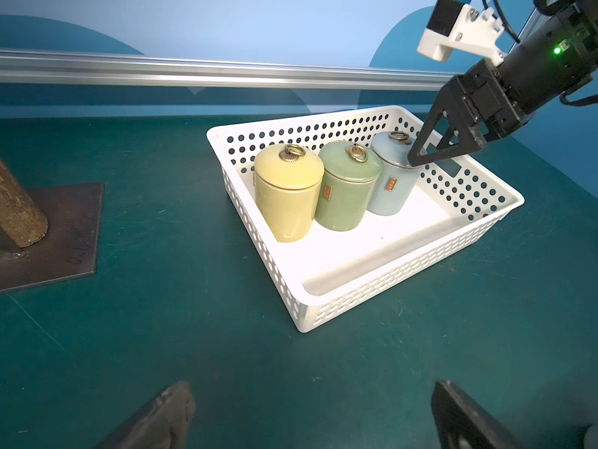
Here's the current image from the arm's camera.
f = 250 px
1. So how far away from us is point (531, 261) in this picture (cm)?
Roughly 34.6cm from the viewpoint.
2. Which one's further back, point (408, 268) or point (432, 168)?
That would be point (432, 168).
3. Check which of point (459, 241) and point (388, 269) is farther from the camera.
point (459, 241)
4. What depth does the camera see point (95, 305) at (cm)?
Roughly 24.6cm.
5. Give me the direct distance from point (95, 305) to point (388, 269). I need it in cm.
Somewhere around 27.7cm.
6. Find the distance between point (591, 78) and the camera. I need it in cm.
Estimated at 20.0cm.
